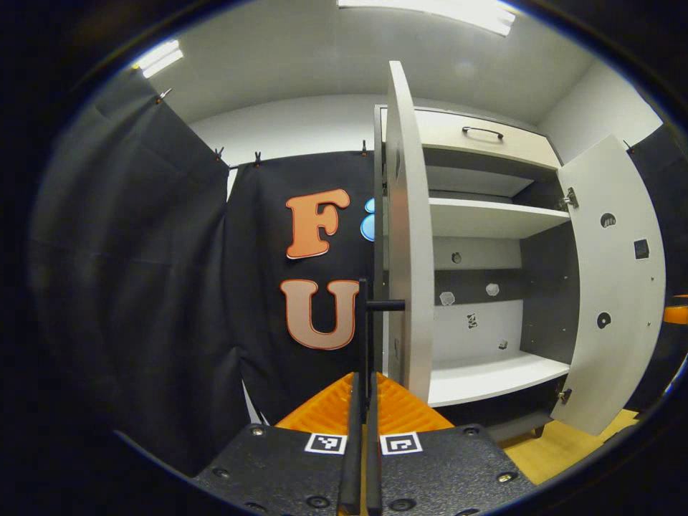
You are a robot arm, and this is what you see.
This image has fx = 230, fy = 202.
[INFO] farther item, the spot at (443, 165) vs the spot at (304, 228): the spot at (304, 228)
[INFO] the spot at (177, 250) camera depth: 27 cm
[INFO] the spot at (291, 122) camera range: 46 cm
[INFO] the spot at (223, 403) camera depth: 28 cm
